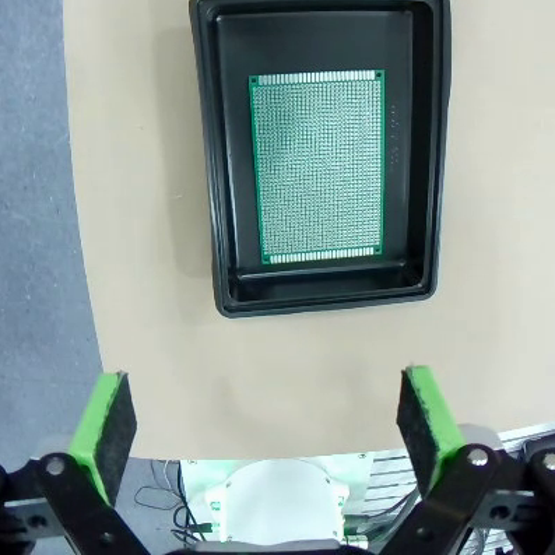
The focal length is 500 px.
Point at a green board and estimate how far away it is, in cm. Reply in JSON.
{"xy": [316, 120], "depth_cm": 29.0}
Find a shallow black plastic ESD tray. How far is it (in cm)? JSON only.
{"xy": [255, 30], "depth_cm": 26.7}
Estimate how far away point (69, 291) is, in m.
1.294
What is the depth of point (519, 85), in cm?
29.0
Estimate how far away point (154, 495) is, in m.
1.615
